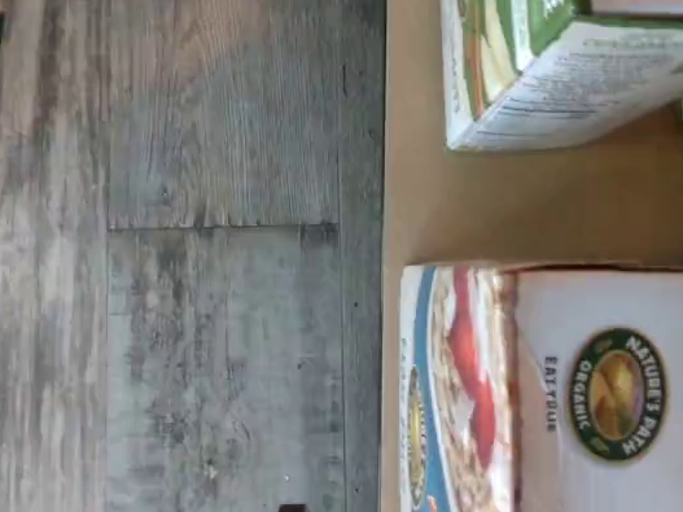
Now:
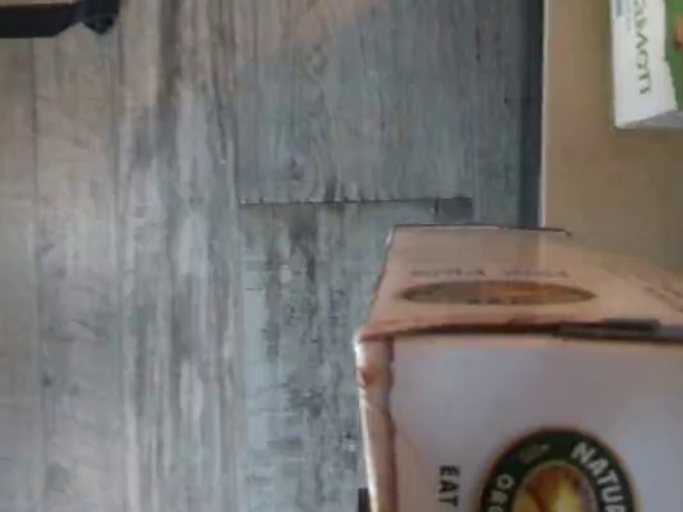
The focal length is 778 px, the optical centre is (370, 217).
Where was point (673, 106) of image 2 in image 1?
[470, 120]
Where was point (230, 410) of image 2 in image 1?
[91, 436]
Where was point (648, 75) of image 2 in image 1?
[457, 94]
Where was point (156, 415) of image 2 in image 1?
[16, 441]
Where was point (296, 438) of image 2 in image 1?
[157, 465]
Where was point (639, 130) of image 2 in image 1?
[470, 151]
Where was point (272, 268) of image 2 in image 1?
[139, 293]
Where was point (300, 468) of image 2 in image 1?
[160, 495]
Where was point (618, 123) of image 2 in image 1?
[449, 144]
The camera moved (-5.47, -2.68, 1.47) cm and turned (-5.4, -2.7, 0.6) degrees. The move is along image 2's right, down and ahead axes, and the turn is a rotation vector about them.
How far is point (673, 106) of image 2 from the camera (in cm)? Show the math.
Match in image 1: (470, 120)
Lens distortion: small
Without the rotation = (470, 120) rotated by (5.4, 2.7, -0.6) degrees = (508, 42)
Parallax in x = 508 - 673 = -165 px
Pixels from centre = 508 - 370 = 138 px
Depth = (focal length * move right - pixels from centre * move ahead) / parallax = (778 * (-5.47) - 138 * 1.47) / (-165) = (-4255.66 - 202.86) / (-165) = -4458.52 / (-165) = 27.0 cm
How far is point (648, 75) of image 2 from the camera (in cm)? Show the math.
Match in image 1: (457, 94)
Lens distortion: small
Without the rotation = (457, 94) rotated by (5.4, 2.7, -0.6) degrees = (495, 15)
Parallax in x = 495 - 648 = -153 px
Pixels from centre = 495 - 370 = 125 px
Depth = (focal length * move right - pixels from centre * move ahead) / parallax = (778 * (-5.47) - 125 * 1.47) / (-153) = (-4255.66 - 183.75) / (-153) = -4439.41 / (-153) = 29.0 cm
